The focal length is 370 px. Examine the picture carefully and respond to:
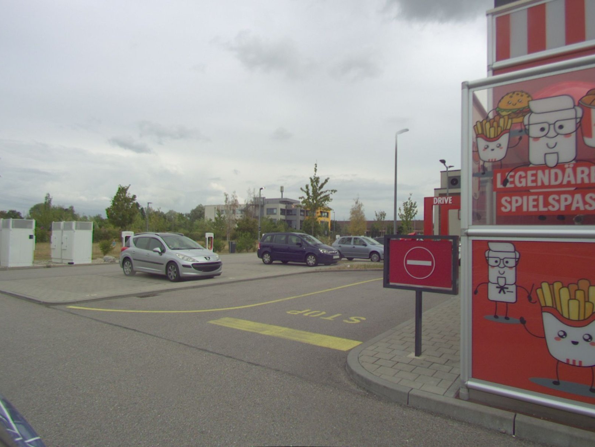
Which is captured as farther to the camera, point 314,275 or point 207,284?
point 314,275

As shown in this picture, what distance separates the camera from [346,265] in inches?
762

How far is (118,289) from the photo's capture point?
1033cm

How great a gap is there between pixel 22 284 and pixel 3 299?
9.46 ft

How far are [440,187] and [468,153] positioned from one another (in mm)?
45910

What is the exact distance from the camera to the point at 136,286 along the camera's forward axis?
10.9 meters

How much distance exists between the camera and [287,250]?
18.2 meters

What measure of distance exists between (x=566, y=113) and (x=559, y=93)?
6.2 inches

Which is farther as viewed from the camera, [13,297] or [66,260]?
[66,260]

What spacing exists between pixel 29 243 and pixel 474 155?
69.3ft

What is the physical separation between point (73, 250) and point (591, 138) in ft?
73.2

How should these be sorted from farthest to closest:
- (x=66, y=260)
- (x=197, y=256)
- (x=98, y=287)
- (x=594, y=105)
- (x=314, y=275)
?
(x=66, y=260), (x=314, y=275), (x=197, y=256), (x=98, y=287), (x=594, y=105)

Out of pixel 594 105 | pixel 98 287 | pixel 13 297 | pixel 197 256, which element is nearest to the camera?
pixel 594 105

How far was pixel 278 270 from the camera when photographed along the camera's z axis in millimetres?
16358

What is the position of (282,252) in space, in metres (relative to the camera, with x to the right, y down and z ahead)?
(-0.73, 1.41, 18.41)

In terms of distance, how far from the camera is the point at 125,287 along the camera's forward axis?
10519 mm

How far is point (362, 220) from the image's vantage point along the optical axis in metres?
73.7

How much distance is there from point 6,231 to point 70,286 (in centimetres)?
1041

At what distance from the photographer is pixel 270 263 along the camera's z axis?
61.9 feet

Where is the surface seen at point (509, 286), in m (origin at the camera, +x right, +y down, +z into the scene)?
(2.82, 0.81, 4.95)

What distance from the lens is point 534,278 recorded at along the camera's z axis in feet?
9.07

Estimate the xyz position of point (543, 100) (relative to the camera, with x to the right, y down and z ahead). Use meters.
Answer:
(1.85, -0.89, 2.79)

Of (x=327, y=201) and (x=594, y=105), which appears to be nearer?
(x=594, y=105)
